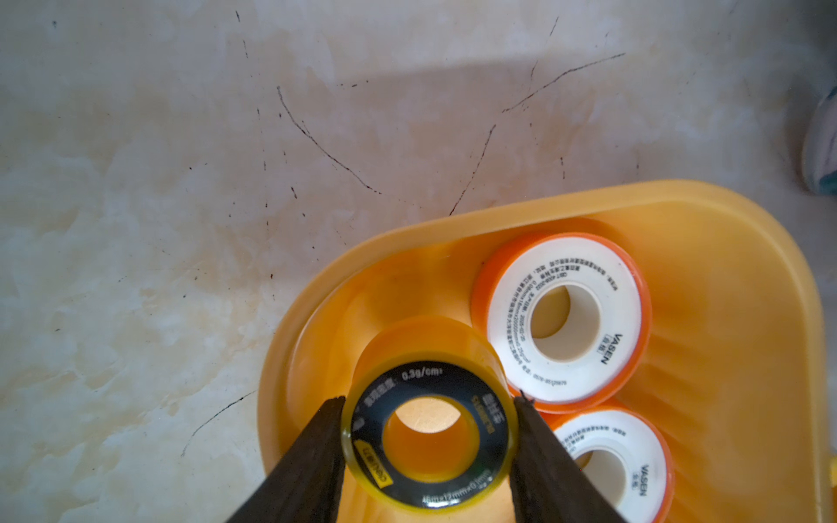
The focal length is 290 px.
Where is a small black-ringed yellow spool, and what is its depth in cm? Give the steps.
Location: (428, 356)
Edge pixels: (342, 414), (515, 414)
Size in the image = 515 − 342 = 173 px
Real size ≈ 4.8 cm
Depth = focal length × real size ÷ size in the image = 290 × 4.8 ÷ 173 = 8.0 cm
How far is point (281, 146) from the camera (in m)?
0.13
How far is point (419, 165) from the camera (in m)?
0.13
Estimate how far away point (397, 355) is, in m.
0.08
